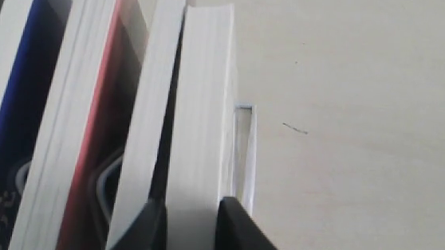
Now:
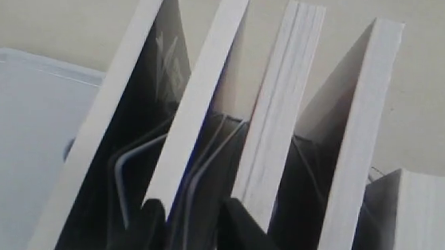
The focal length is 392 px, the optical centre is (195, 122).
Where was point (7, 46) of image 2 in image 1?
out of view
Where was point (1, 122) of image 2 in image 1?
out of view
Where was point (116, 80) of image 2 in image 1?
out of view
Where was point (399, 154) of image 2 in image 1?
[313, 105]
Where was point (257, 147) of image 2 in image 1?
[55, 123]
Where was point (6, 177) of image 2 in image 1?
out of view
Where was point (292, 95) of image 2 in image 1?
[89, 62]
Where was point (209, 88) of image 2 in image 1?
[3, 69]
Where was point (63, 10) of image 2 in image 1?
out of view
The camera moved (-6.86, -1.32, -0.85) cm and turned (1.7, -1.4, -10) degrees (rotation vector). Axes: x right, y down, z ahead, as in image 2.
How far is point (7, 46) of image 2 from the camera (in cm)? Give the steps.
Same point in image 1: out of view, so can't triangulate
Depth ≈ 43.6 cm
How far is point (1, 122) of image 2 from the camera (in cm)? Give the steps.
Same point in image 1: out of view, so can't triangulate
Depth ≈ 40.1 cm
